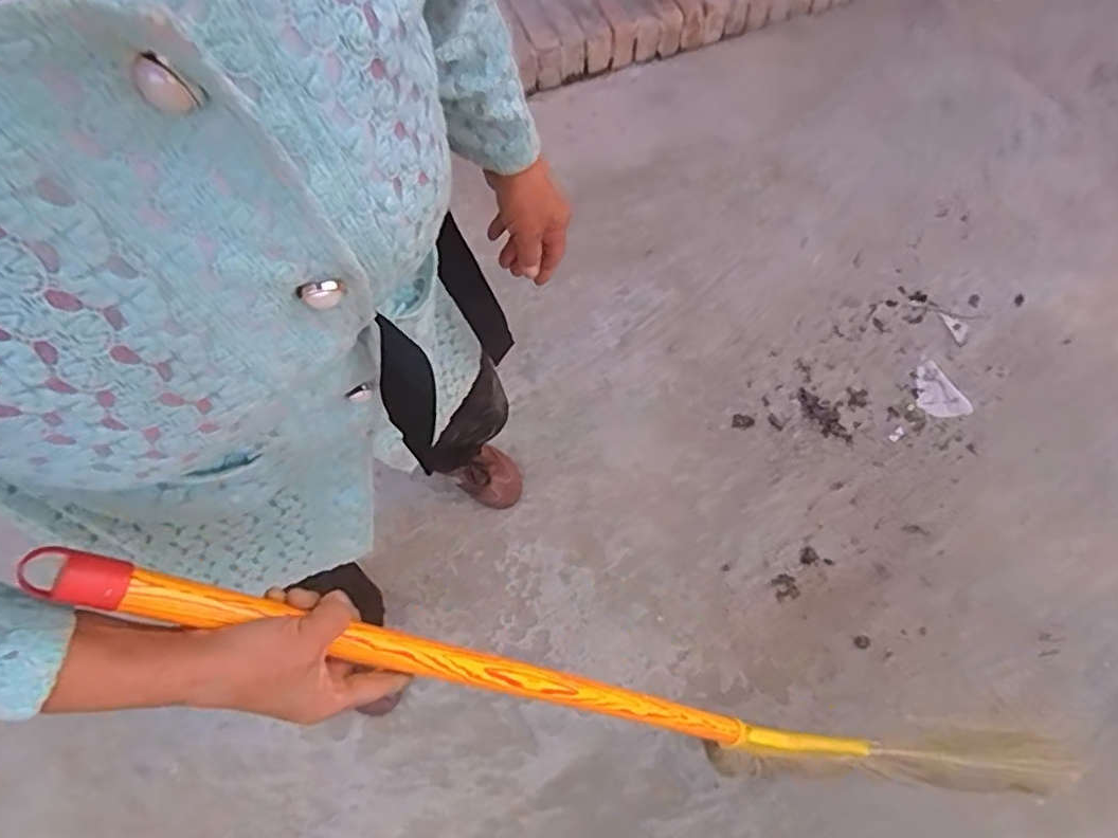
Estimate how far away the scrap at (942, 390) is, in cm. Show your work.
Endpoints: (920, 364), (968, 416)
True size: about 13.7 cm
Size in the image = sqrt((968 - 920)^2 + (416 - 364)^2) = 71 px
Focal length: about 670 px
Distance from the camera = focal length * true size / size in the image = 670 * 13.7 / 71 = 129.3 cm
